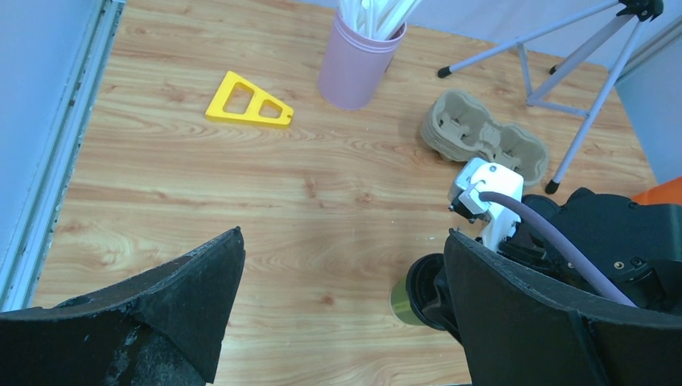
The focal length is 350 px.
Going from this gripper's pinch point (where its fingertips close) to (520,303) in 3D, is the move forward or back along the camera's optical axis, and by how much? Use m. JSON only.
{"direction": "back", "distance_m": 0.064}

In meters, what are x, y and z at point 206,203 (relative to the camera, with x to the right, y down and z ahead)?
(-0.200, 0.010, 0.492)

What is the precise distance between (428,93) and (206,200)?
1.526 ft

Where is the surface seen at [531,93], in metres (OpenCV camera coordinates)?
(0.378, -0.211, 0.710)

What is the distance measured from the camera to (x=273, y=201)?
518mm

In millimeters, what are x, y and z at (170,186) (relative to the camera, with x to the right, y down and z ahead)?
(-249, -14, 488)

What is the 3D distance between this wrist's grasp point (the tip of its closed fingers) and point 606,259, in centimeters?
15.2

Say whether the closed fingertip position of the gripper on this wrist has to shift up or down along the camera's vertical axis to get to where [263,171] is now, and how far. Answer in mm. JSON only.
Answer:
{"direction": "up", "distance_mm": 55}

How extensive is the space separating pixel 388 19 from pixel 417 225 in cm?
31.4

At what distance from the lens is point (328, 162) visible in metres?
0.570

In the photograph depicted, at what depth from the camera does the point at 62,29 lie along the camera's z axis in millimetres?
527

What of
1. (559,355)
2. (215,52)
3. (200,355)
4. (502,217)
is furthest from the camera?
(215,52)

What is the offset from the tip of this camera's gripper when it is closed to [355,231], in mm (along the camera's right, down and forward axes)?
(15, 36, 384)

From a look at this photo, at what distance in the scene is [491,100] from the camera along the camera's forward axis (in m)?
0.734

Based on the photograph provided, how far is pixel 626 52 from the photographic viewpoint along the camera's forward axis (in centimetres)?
52.5

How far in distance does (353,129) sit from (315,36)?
0.719 feet

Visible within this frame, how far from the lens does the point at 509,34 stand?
80.7 centimetres

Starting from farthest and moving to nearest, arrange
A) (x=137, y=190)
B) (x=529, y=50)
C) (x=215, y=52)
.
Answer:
1. (x=529, y=50)
2. (x=215, y=52)
3. (x=137, y=190)

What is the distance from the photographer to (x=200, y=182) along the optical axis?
50.1cm

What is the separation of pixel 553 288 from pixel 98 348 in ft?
0.328

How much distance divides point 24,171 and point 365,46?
492mm

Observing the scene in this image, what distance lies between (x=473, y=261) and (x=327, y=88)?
533mm

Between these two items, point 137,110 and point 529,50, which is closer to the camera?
point 137,110

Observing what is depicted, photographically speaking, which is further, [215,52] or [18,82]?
[215,52]

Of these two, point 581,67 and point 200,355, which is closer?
point 200,355

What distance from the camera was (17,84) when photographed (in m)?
0.440

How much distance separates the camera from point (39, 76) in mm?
481
